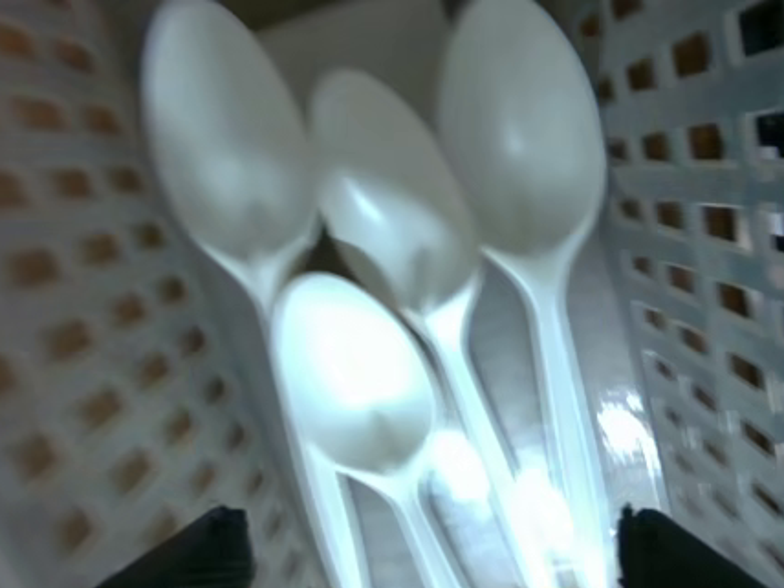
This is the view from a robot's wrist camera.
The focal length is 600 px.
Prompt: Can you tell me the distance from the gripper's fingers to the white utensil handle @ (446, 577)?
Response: 9.8 centimetres

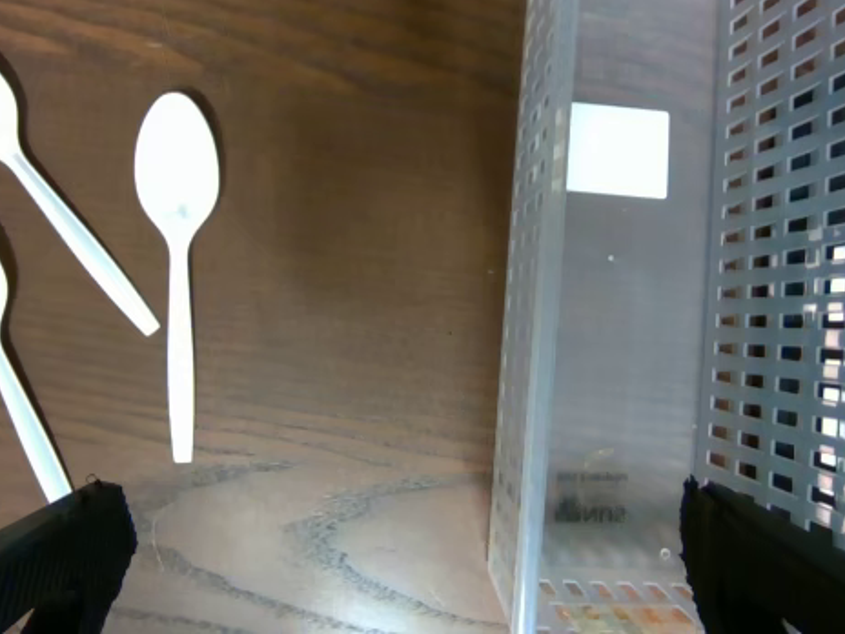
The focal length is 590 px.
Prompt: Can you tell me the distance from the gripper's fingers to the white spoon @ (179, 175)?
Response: 22.9 centimetres

